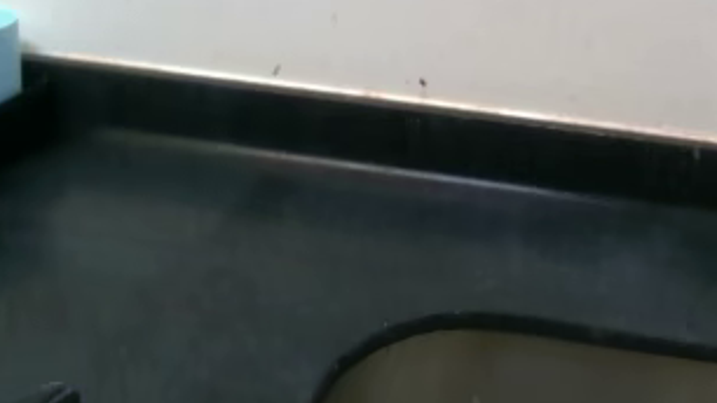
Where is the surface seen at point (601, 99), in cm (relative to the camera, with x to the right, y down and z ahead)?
(14.3, -6.0, 43.5)

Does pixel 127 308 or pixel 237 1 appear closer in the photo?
pixel 127 308

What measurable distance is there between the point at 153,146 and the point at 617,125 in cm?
28.6

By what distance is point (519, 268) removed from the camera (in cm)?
38.1

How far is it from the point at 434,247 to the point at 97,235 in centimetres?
17.4

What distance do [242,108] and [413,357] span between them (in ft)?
0.689

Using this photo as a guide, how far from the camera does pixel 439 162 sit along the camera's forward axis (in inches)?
18.22

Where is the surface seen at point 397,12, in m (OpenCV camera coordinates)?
(0.024, -0.111, 0.446)

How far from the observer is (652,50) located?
41.5 cm

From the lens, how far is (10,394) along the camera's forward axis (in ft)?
1.050

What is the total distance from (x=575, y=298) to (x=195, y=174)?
0.235 metres

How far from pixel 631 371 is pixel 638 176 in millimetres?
136

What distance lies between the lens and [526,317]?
0.349 meters

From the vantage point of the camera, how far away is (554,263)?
1.263 feet

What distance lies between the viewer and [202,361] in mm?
332

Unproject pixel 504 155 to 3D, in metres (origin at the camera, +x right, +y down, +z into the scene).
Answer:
(0.088, -0.027, 0.449)

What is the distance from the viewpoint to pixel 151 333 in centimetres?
35.4

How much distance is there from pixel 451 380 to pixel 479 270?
0.057 metres

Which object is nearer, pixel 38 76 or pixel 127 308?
pixel 127 308

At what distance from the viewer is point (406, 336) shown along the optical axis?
34.4 cm

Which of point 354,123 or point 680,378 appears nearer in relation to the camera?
point 680,378
